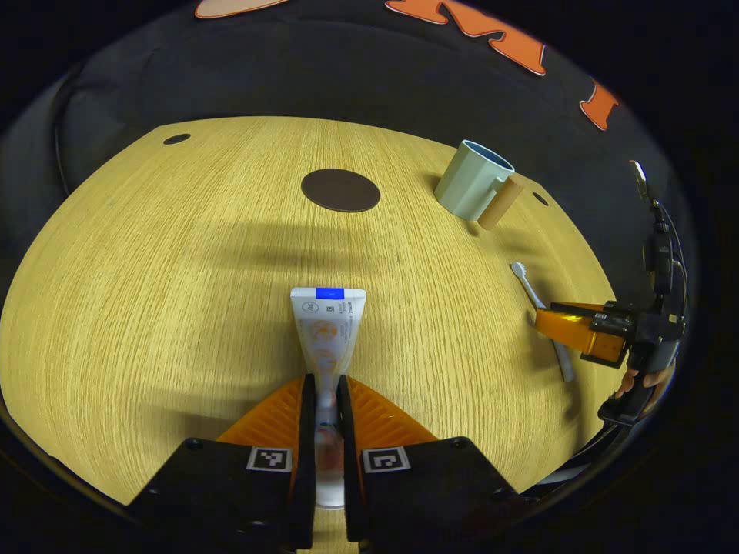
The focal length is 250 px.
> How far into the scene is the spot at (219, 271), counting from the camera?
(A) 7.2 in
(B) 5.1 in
A
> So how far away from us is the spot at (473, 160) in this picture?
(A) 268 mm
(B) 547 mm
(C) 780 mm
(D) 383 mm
A
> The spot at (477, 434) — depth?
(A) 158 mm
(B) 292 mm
A
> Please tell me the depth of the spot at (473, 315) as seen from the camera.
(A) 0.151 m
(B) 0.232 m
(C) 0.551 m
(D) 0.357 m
B
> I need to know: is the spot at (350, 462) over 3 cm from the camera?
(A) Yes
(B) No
A
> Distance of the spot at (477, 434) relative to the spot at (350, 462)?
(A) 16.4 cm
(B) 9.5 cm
A
